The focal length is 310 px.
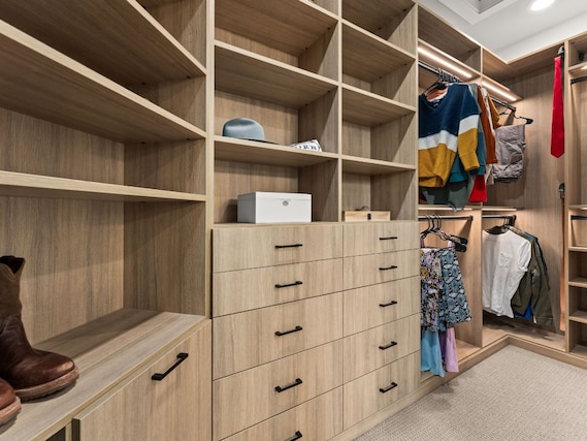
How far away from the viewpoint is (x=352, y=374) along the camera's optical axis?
1.58m

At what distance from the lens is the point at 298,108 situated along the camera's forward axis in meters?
1.84

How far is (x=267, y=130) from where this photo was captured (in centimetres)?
174

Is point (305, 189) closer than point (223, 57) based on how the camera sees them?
No

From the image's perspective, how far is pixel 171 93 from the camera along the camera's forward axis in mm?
1205

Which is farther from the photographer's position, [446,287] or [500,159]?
[500,159]

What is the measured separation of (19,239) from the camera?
0.86 metres

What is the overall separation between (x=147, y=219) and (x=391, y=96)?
169cm

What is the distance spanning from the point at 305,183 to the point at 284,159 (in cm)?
26

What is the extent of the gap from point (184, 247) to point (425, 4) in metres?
2.65

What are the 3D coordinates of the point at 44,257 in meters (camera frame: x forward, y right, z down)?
(0.92, -0.75, 0.11)

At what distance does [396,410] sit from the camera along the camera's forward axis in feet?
5.89

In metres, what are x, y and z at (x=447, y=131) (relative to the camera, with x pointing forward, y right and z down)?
(2.00, 0.98, -0.57)

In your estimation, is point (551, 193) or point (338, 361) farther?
point (551, 193)

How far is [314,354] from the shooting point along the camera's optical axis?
4.68 ft

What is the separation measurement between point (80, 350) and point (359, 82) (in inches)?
83.4

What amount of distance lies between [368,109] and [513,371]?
2.14 metres

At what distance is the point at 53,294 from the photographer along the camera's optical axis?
0.95 meters

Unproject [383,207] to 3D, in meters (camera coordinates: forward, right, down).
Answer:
(2.13, 0.61, -0.09)

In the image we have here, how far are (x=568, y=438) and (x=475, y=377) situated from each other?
60 centimetres

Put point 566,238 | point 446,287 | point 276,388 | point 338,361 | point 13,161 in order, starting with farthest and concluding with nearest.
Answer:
1. point 566,238
2. point 446,287
3. point 338,361
4. point 276,388
5. point 13,161

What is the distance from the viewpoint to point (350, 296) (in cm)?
157

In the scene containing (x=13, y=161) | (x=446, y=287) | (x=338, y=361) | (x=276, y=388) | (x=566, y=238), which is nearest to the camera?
(x=13, y=161)
